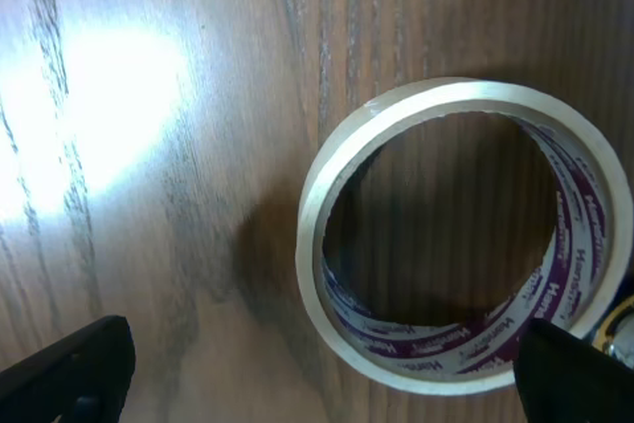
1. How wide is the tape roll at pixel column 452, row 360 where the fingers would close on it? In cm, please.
8.9 centimeters.
